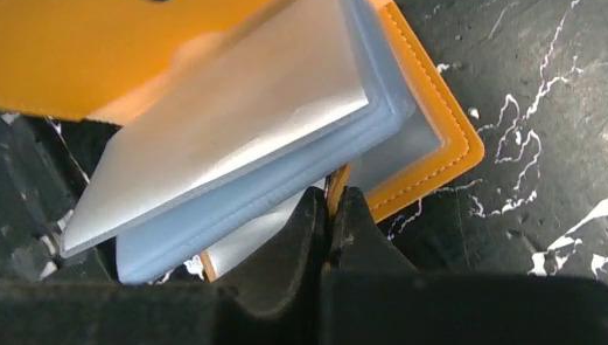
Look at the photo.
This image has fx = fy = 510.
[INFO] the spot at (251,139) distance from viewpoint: 4.7 inches.
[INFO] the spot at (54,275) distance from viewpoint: 8.9 inches.
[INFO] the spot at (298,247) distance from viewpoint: 3.9 inches.
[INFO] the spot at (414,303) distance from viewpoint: 1.3 inches.
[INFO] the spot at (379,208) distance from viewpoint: 6.3 inches.
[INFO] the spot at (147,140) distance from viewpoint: 6.0 inches.
